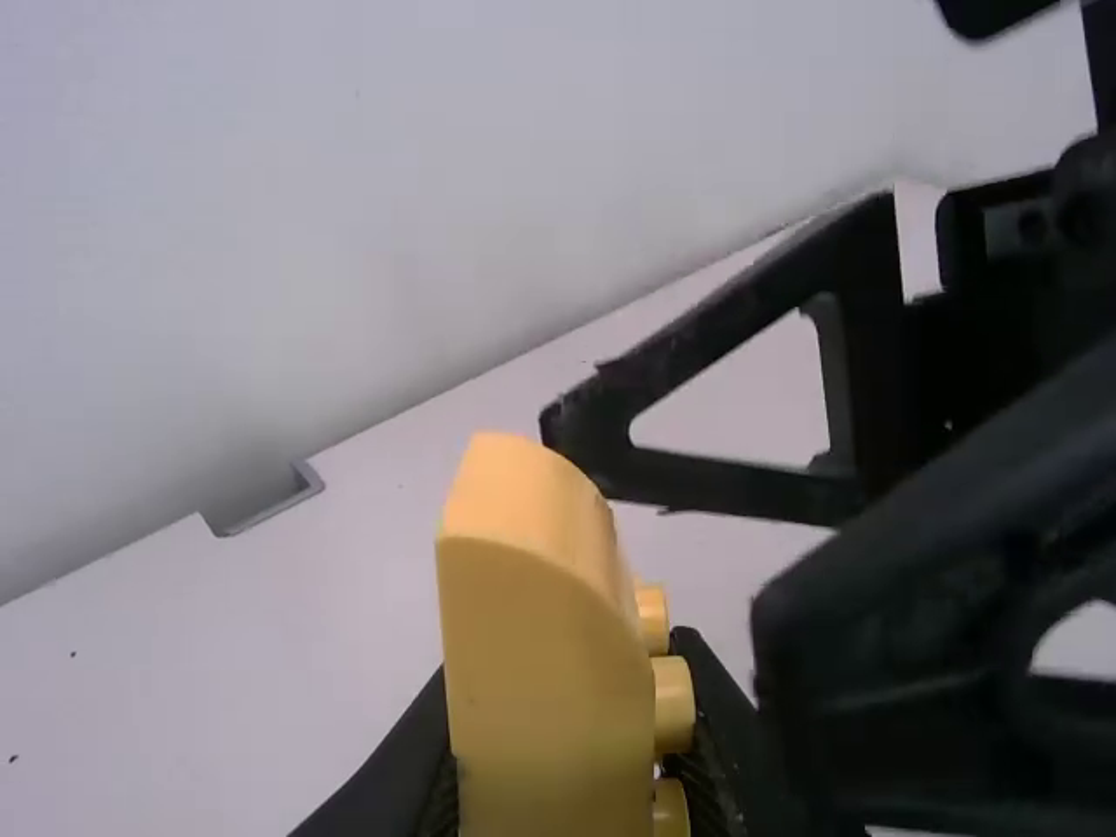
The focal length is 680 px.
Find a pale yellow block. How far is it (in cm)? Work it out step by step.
Position in the image: (548, 663)
Edges: (443, 644), (639, 630)
Apparent span = √((639 - 443)² + (644 - 630)²) = 196 px
Physical span ≈ 1.8 cm
Distance = focal length · physical span / apparent span = 680 · 1.8 / 196 = 6.2 cm
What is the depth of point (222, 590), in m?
0.35
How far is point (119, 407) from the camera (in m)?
0.36
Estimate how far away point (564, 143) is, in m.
0.47
